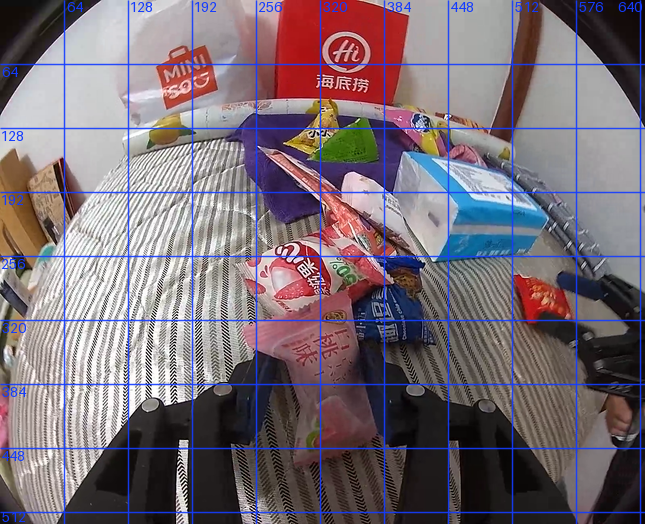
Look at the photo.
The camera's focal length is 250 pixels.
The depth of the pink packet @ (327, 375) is 9.7 cm.
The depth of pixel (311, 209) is 20.1 cm.
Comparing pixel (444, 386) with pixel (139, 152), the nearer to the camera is pixel (444, 386).
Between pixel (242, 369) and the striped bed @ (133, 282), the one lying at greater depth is the striped bed @ (133, 282).
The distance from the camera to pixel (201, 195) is 21.8 cm.
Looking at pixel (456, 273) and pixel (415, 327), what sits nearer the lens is pixel (415, 327).
